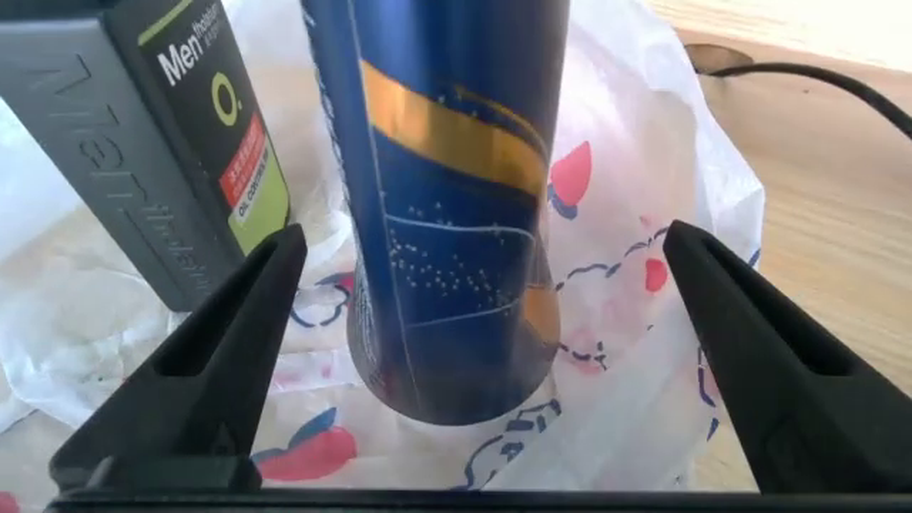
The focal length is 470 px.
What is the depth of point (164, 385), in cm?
7.1
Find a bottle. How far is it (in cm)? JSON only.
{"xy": [157, 157], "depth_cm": 12.0}
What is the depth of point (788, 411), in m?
0.076
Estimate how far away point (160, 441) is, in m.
0.062
